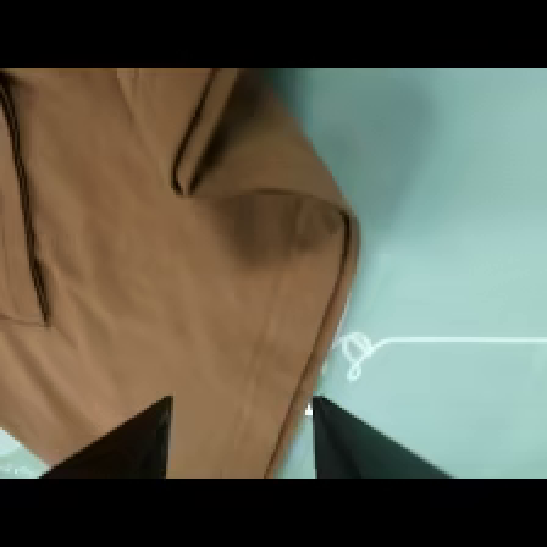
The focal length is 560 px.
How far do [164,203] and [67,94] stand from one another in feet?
0.205

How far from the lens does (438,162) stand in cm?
17.6

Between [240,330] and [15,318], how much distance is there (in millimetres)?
162

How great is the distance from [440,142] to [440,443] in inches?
4.69

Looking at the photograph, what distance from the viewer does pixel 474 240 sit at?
18.1 centimetres

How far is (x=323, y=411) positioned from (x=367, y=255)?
6.0 centimetres

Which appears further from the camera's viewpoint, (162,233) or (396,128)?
(162,233)

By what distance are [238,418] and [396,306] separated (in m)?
0.109

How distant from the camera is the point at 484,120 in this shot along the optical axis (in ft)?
0.539

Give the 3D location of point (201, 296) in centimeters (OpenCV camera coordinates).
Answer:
(-1.6, -0.3, 25.4)

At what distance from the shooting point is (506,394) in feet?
0.660

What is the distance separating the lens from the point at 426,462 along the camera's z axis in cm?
14.2

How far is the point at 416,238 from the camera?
0.626 feet

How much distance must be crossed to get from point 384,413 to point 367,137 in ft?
0.370

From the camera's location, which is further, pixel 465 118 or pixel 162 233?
pixel 162 233

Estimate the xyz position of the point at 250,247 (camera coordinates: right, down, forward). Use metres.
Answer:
(0.005, -0.023, 0.227)

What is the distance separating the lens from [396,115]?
0.576 feet

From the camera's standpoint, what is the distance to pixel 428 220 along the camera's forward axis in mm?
186

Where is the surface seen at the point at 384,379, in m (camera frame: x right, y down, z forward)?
(0.059, 0.030, 0.224)

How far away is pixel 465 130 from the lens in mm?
169

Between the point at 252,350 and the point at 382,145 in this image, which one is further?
the point at 252,350
